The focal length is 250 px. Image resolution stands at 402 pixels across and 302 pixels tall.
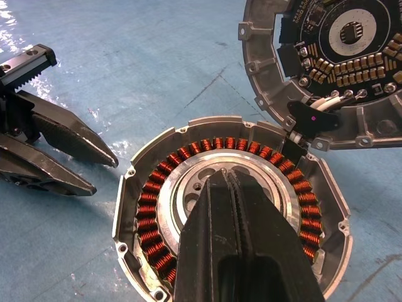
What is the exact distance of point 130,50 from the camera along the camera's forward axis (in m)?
0.266

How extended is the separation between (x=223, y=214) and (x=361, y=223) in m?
0.101

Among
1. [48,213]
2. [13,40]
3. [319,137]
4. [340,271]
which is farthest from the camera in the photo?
[13,40]

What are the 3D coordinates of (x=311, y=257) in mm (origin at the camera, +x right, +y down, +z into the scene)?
(44, 41, 96)

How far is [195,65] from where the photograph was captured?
23.6 cm

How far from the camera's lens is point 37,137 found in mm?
165

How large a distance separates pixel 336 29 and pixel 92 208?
0.148 m

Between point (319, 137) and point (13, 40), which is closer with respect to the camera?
point (319, 137)

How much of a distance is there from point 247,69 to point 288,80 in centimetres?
2.1

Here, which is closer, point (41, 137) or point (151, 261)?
point (151, 261)

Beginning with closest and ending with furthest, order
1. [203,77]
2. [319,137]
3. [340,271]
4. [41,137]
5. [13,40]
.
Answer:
[340,271] → [319,137] → [41,137] → [203,77] → [13,40]

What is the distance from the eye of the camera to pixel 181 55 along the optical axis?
25.2cm

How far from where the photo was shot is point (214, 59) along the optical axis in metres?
0.240

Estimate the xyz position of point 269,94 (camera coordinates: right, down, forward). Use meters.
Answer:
(0.035, -0.029, 0.123)

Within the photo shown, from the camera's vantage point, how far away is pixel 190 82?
8.53 inches

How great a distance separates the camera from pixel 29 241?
13.2cm

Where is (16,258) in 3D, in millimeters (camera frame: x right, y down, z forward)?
(-94, 54, 127)

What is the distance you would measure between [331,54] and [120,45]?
240 millimetres

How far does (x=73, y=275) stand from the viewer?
120 millimetres

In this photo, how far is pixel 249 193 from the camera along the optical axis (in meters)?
0.074

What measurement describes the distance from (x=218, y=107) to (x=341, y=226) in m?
0.120

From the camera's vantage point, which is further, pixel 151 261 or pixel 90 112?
pixel 90 112
